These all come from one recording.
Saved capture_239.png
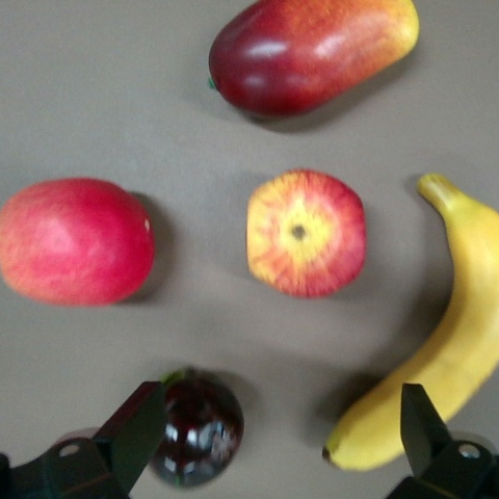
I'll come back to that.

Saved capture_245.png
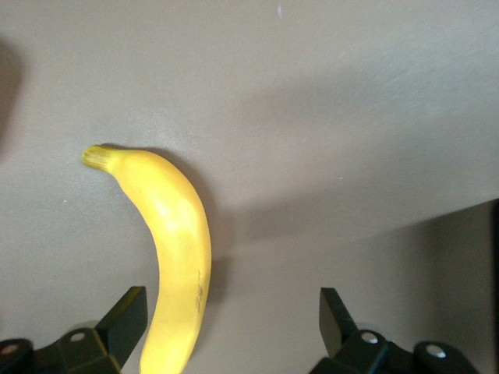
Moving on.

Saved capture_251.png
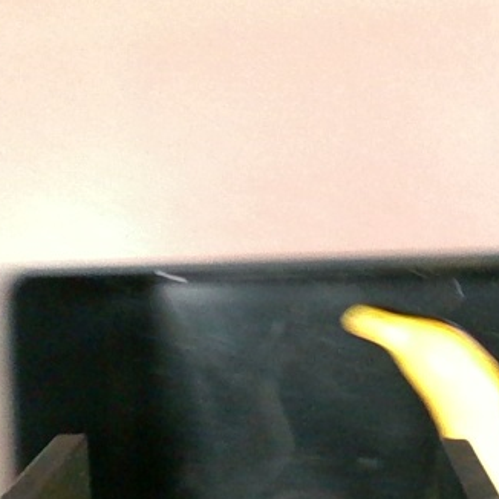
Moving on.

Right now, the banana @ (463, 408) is 7 inches from the gripper tips.
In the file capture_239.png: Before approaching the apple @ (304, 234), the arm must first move 0 inches to the right and 3 inches up.
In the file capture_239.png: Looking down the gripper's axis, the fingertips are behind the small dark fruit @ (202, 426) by 2 inches.
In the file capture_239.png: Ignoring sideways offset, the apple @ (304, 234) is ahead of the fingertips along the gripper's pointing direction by 2 inches.
